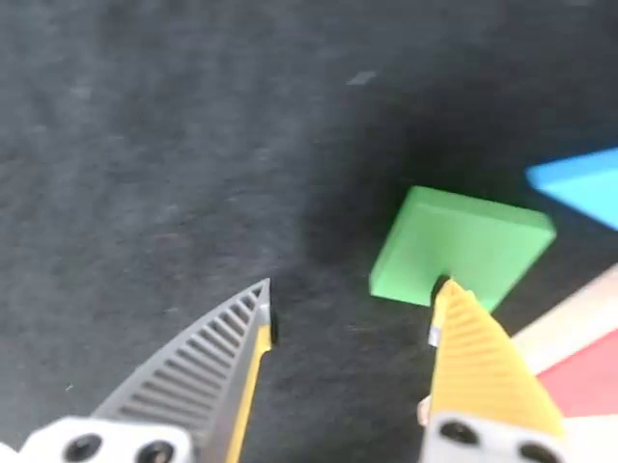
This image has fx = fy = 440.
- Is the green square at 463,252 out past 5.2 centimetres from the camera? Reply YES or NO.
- YES
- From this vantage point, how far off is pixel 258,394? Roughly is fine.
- about 17 centimetres
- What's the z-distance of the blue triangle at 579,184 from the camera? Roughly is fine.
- about 10 centimetres
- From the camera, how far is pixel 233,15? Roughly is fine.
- about 9 centimetres
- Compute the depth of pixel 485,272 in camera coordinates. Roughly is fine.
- about 11 centimetres
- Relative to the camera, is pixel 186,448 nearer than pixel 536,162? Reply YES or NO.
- YES
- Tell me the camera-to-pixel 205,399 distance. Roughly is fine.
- about 8 centimetres
